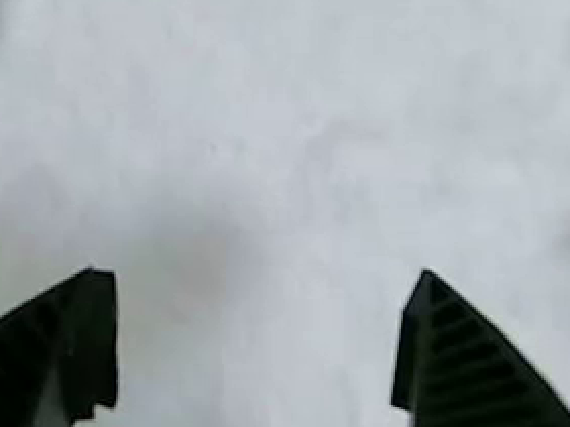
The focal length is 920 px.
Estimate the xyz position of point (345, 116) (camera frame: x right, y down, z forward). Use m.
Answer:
(0.011, -0.017, 0.165)

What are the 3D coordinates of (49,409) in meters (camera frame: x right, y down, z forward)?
(-0.027, 0.023, 0.105)

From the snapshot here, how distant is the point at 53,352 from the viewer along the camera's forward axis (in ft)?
0.363

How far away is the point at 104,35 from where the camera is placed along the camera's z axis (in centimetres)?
16.7

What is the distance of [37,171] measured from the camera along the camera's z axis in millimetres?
162

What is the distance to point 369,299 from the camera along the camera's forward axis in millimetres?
159

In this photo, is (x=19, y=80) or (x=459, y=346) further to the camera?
(x=19, y=80)

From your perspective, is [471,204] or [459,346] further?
[471,204]

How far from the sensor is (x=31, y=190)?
0.530 ft

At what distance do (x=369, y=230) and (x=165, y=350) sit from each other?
0.041 m

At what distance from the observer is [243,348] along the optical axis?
157mm

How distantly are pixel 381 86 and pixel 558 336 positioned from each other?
51mm

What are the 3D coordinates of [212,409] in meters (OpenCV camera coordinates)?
(-0.012, 0.033, 0.155)

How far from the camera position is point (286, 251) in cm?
16.0

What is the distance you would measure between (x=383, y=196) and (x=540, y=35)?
4.0cm

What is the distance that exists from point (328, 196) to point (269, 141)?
1.4 cm

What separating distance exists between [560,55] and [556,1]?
10mm

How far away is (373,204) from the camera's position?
0.533 ft

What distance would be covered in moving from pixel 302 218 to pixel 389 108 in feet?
0.082

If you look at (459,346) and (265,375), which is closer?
(459,346)

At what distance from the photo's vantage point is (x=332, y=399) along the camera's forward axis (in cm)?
15.6
